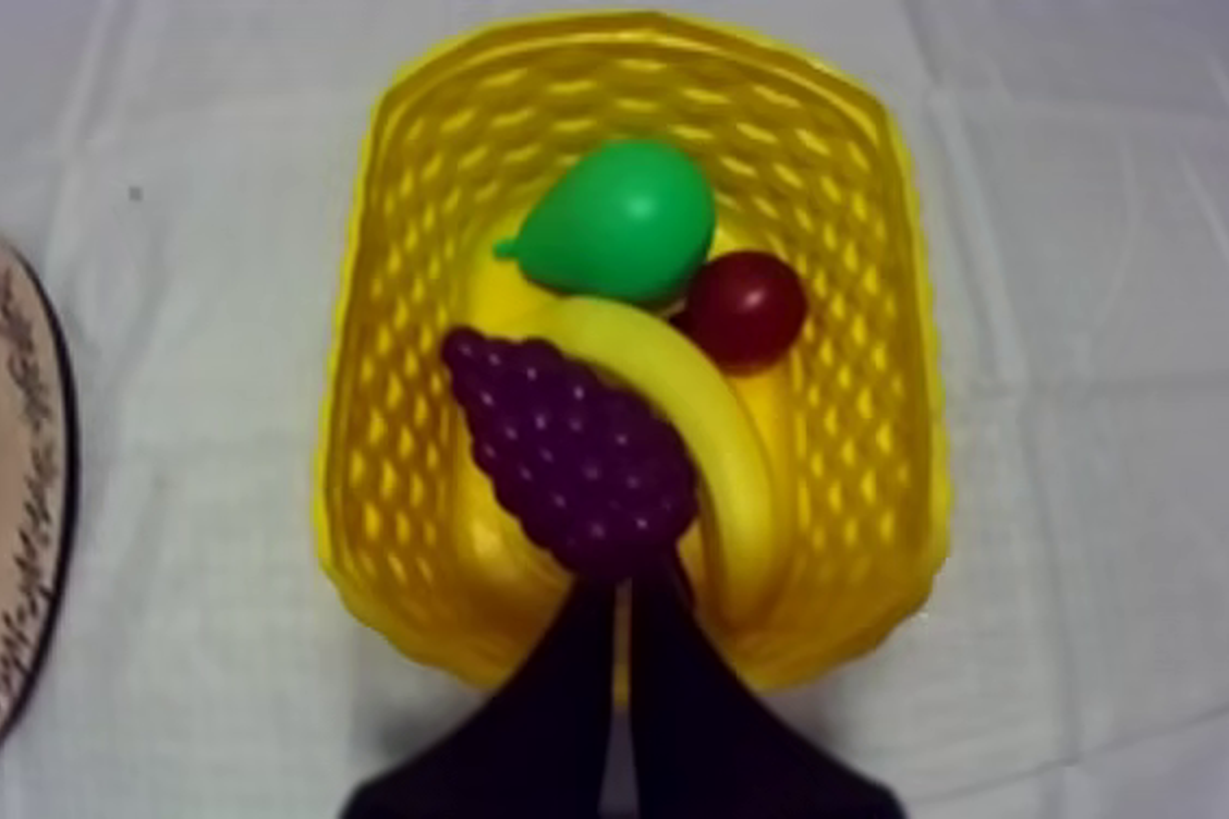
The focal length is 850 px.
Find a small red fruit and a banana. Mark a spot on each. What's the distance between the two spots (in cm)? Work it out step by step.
Small red fruit: at (746, 306), depth ≈ 30.8 cm
Banana: at (718, 447), depth ≈ 29.1 cm
Difference in the image plane ≈ 5.2 cm
Depth difference = 30.8 - 29.1 = 1.7 cm
Straight-line distance = √(difference in the image plane² + depth difference²) = √(5.2² + 1.7²) = 5.5 cm
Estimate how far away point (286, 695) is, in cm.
28.8
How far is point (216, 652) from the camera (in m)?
0.290
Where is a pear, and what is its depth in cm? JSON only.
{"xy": [619, 216], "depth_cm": 29.6}
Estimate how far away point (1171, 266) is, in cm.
37.8
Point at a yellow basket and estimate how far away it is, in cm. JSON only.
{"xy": [369, 284], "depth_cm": 24.7}
